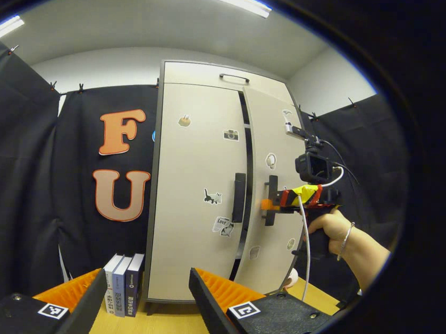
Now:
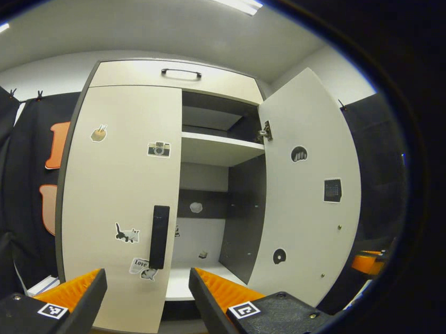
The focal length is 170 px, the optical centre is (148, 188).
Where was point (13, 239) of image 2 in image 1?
[59, 225]
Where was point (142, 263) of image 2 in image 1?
[222, 221]
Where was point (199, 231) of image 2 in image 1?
hidden
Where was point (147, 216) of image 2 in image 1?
[227, 183]
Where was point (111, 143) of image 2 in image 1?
[195, 128]
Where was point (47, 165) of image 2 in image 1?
[102, 152]
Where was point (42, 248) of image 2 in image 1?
[90, 232]
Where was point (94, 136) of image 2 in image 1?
[181, 122]
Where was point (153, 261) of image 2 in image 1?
[234, 218]
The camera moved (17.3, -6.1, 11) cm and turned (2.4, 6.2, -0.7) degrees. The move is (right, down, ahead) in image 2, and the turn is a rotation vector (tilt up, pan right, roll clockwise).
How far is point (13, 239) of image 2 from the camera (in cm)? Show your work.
Match in image 1: (59, 225)
Lens distortion: too large to triangulate
Estimated depth: about 74.0 cm
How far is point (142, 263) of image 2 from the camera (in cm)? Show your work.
Match in image 1: (222, 221)
Lens distortion: too large to triangulate
Estimated depth: about 34.5 cm
